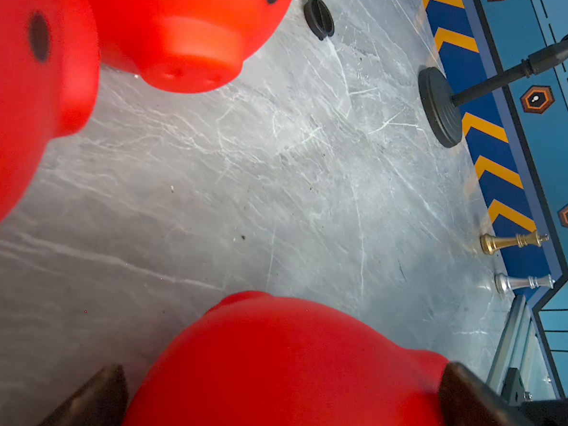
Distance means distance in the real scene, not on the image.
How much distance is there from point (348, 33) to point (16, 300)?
332 mm

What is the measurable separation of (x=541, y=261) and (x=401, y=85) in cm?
44.2

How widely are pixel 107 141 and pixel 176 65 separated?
55 millimetres

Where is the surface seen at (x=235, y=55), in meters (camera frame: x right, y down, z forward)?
(-0.017, -0.052, 0.112)

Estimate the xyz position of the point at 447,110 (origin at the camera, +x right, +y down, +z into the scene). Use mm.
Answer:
(233, -137, 453)

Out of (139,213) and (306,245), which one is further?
(306,245)

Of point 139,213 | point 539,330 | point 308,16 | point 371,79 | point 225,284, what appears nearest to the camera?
point 139,213

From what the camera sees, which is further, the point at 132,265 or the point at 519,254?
the point at 519,254

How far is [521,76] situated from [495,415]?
46.9 cm

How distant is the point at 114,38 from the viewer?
9.6cm

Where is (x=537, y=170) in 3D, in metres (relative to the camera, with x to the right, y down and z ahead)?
(0.451, -0.071, 0.568)

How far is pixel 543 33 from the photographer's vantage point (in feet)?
1.73

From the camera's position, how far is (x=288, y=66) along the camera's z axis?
0.24m

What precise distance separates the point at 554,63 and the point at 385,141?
0.824 ft

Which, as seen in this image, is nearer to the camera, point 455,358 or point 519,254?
point 455,358

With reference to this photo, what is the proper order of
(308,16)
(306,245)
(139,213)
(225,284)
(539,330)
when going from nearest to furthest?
(139,213) → (225,284) → (306,245) → (308,16) → (539,330)

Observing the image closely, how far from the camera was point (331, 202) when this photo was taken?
0.794 ft

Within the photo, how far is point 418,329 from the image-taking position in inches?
11.75

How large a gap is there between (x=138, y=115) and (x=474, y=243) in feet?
1.56

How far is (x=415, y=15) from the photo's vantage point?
507mm

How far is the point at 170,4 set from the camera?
0.09 metres

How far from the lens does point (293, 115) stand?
0.23 meters

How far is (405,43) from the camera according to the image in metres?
0.45
